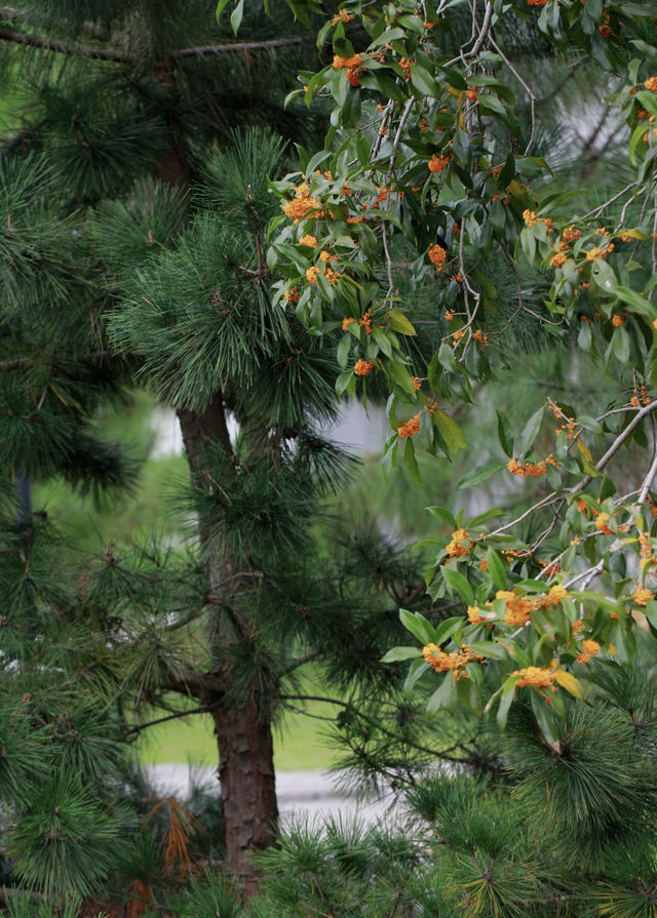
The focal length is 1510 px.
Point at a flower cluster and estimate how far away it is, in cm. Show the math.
Location: (529, 604)
Opposite edges: (505, 610), (567, 594)
Size in the image = sqrt((567 - 505)^2 + (610 - 594)^2) = 64 px
Physical size: about 6.2 cm
Depth = focal length * physical size / size in the image = 1510 * 6.2 / 64 = 146.3 cm
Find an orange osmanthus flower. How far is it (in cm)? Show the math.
Location: (450, 660)
Opposite edges: (422, 654), (480, 659)
Size in the image = sqrt((480 - 422)^2 + (659 - 654)^2) = 58 px
Physical size: about 5.8 cm
Depth = focal length * physical size / size in the image = 1510 * 5.8 / 58 = 151.0 cm
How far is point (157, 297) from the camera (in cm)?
193.0
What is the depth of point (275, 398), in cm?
198.8
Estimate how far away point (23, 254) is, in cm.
206.8
